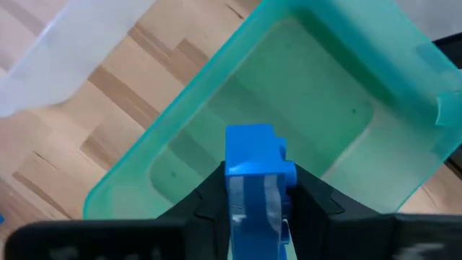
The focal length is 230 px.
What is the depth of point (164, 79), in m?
0.174
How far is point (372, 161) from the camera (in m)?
0.192
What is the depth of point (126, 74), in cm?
17.2
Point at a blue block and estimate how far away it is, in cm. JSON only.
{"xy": [260, 174], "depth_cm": 7.4}
